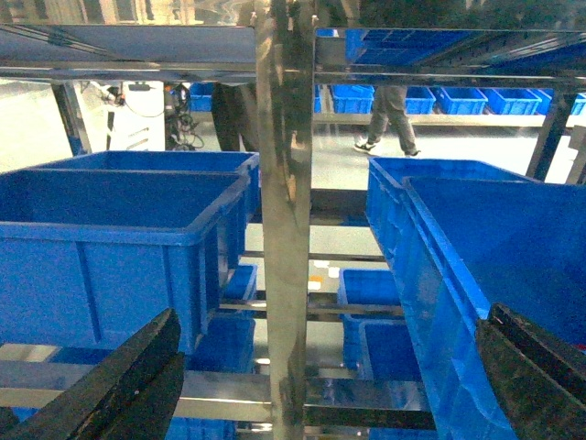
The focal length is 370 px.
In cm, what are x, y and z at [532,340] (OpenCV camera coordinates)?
(5.1, 2.4, 8.1)

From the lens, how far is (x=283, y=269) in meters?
0.309

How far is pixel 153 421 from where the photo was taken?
85mm

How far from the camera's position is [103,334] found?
0.464 m

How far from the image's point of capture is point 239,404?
422 mm

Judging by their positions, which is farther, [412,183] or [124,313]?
[412,183]

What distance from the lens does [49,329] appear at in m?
0.467

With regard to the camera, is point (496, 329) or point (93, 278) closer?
point (496, 329)

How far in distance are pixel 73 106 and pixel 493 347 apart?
116.3 cm

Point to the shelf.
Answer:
(283, 229)

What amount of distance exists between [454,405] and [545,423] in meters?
0.285

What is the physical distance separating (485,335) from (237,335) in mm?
878

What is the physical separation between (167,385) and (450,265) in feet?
1.055

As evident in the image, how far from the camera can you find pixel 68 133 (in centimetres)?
101.4

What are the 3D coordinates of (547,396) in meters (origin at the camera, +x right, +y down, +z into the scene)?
(0.052, 0.035, 0.078)

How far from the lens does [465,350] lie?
31.8 centimetres

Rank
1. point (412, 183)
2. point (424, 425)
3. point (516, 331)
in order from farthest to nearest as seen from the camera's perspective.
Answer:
1. point (412, 183)
2. point (424, 425)
3. point (516, 331)

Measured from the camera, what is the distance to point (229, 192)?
1.886ft
